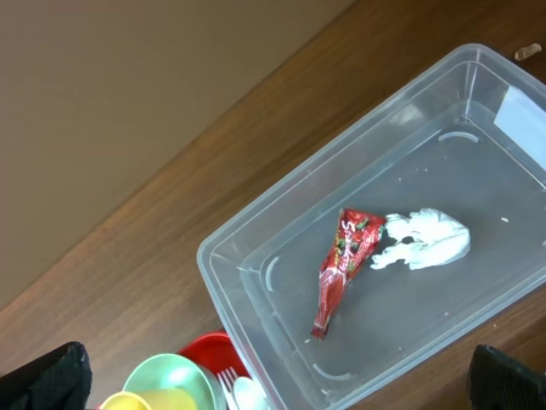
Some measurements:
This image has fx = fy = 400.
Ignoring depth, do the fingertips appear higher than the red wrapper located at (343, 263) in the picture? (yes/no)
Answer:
No
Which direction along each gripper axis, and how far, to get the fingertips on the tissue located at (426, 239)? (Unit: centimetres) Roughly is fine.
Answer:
14 cm to the right; 10 cm down; 26 cm forward
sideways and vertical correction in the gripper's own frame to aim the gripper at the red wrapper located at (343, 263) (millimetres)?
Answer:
64 mm to the right; 137 mm down
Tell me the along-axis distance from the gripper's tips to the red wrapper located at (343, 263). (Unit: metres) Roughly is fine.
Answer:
About 0.27 m
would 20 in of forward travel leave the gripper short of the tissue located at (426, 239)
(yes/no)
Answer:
No
